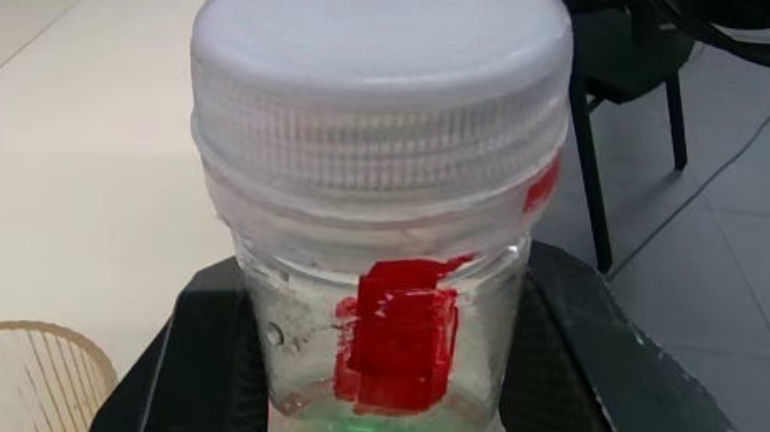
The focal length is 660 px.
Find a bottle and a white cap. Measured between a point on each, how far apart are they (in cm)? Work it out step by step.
Bottle: at (379, 117), depth ~ 5.3 cm
White cap: at (368, 85), depth ~ 5.3 cm
Difference in the image plane ~ 0.3 cm
Depth difference = 5.3 - 5.3 = 0.0 cm
Straight-line distance = sqrt(difference in the image plane**2 + depth difference**2) = sqrt(0.3**2 + 0.0**2) = 0.3 cm
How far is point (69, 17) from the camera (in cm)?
63.4
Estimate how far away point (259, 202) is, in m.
0.060
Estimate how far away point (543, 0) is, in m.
0.065
